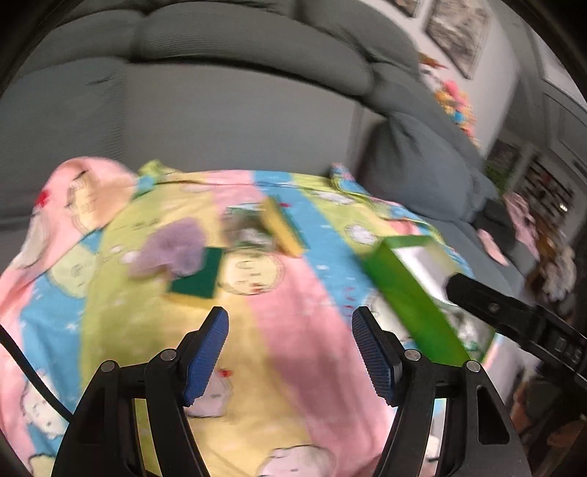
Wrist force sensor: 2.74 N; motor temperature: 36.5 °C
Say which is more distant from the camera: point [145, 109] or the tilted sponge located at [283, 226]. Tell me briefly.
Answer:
My answer is point [145, 109].
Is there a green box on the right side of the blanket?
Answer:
Yes, there is a green box on the right side of the blanket.
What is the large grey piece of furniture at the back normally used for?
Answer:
It is normally used for sitting or lounging on.
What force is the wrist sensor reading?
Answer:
The wrist force sensor is reading 2.74 N.
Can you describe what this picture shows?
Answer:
Two black gripper fingers reach toward a colourful cartoon blanket in front of a grey sofa, with sponges, a purple cloth, a clear packet and a green box lying on it.
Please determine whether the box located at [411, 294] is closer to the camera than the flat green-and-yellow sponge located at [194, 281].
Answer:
Nope.
